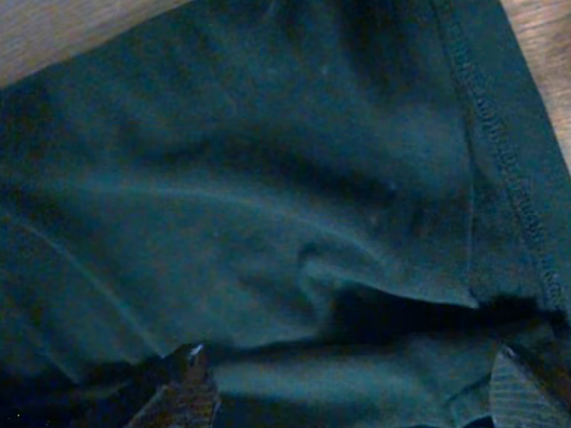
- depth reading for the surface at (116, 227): 26.0 centimeters
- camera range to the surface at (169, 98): 21.5 centimeters
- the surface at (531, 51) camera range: 14.1 centimeters
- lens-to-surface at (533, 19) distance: 13.8 centimeters
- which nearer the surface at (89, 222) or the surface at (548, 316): the surface at (548, 316)
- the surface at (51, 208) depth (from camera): 27.7 centimeters
